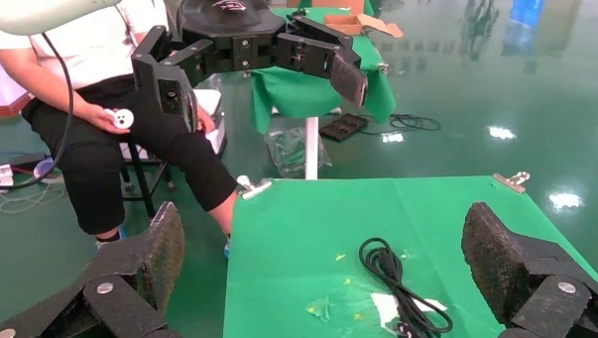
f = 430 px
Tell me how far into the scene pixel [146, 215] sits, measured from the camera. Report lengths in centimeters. 187.4 cm
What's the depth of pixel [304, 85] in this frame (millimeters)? 1674 mm
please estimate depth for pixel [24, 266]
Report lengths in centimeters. 158.5 cm
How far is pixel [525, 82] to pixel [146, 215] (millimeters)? 2874 mm
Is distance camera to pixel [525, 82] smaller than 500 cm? Yes
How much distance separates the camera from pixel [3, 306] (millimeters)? 1422 mm
